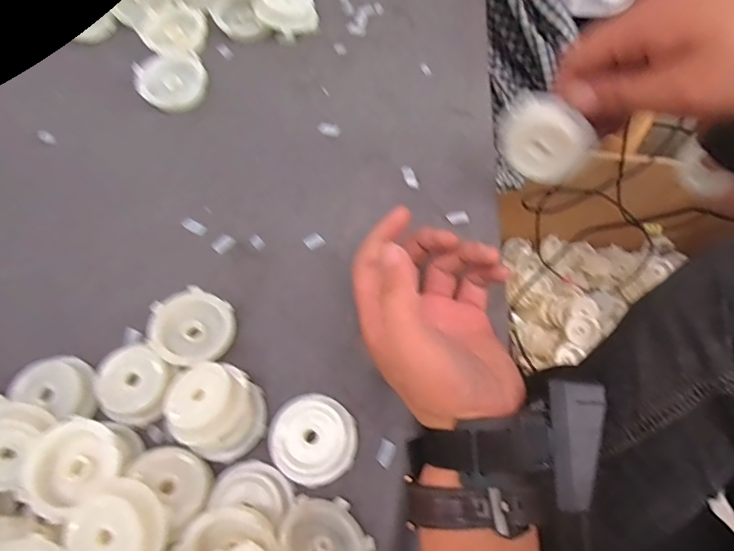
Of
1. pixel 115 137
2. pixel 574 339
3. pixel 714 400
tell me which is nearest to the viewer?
pixel 714 400

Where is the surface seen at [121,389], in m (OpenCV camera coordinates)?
(-0.162, 0.075, 0.323)

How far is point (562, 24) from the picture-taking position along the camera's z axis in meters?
0.577

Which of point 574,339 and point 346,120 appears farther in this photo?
point 574,339

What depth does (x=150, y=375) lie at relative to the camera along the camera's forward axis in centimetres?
33.1

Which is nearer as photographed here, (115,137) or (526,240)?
(115,137)

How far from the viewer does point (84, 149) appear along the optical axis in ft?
1.385

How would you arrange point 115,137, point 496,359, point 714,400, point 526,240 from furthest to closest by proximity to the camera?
point 526,240, point 115,137, point 714,400, point 496,359

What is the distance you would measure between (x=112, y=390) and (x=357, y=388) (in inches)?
6.36

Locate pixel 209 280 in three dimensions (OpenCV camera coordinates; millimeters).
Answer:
(-119, 4, 369)

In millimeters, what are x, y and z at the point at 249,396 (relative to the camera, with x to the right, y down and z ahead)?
(-77, 79, 322)

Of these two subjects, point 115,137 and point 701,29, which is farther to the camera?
point 115,137

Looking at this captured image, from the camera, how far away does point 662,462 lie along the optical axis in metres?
0.361

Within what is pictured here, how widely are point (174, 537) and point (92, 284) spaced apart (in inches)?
7.66

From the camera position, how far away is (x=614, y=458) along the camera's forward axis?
1.206 ft

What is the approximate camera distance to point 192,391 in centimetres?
31.1

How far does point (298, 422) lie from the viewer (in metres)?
0.315

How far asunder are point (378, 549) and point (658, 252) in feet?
3.184

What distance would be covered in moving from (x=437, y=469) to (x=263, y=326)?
0.522ft

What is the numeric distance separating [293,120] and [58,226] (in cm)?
21.0

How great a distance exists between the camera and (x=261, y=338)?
35.2 cm

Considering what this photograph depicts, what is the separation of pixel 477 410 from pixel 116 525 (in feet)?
0.663

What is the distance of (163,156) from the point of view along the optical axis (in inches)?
16.51
